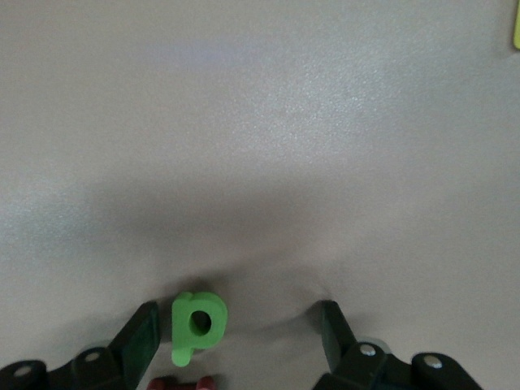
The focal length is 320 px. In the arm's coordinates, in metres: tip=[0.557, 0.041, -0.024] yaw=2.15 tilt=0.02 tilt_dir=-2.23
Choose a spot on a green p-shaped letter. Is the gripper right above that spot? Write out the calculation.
Green p-shaped letter: at (190, 336)
Going straight down, the gripper lands at: (240, 310)
Error right in the image ≈ -0.021 m
Error up in the image ≈ -0.001 m
Image right, in the arm's axes = (cos(yaw), sin(yaw)) = (cos(2.15), sin(2.15)) = (-0.547, 0.837)
Image up, in the arm's axes = (-sin(yaw), cos(yaw)) = (-0.837, -0.547)
Move = error right · image right + error up · image up = -0.021 · (-0.547, 0.837) + (-0.001) · (-0.837, -0.547) = (0.012, -0.017) m
New position = tip + move = (0.557, 0.041) + (0.012, -0.017) = (0.569, 0.024) m
Length of the move = √(0.012² + (-0.017)²) = 0.021 m
Lined up (within 0.02 m)? 0.021 ≥ 0.02, so no
